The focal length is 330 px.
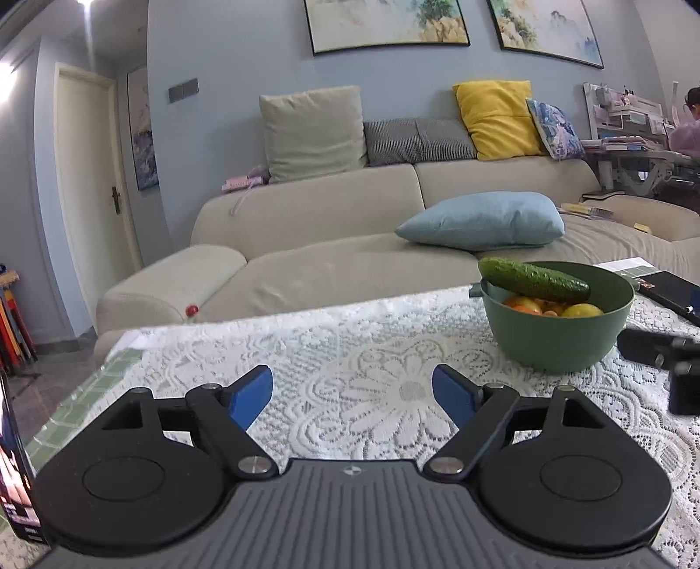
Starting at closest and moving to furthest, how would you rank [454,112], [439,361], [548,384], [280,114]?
[548,384] < [439,361] < [280,114] < [454,112]

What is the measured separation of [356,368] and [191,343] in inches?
12.72

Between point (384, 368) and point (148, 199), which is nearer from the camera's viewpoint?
point (384, 368)

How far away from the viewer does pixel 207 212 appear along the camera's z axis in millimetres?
1316

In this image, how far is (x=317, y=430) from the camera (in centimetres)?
29.7

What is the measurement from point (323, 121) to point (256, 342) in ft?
3.687

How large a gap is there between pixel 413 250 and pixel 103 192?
8.902 ft

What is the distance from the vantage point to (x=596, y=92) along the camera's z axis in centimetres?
123.1

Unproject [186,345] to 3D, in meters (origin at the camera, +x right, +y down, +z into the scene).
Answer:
(-0.297, 0.094, 0.530)

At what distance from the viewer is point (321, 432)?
0.294m

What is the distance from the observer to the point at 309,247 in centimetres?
113.9

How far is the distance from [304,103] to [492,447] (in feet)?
4.838

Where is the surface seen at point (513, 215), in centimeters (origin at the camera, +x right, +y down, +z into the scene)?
(40.6, -19.4, 73.3)

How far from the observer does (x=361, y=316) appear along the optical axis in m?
0.542

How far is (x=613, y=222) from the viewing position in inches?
35.90

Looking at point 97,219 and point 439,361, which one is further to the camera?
point 97,219

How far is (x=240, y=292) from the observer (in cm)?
76.8

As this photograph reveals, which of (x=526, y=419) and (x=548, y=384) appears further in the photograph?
(x=548, y=384)

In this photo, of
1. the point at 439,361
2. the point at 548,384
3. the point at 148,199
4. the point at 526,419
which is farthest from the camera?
the point at 148,199

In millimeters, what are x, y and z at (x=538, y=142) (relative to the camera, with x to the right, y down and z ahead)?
(915, -733, 1289)

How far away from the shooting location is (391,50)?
1.265 metres

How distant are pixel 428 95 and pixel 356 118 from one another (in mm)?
389

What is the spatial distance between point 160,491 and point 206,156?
1671mm
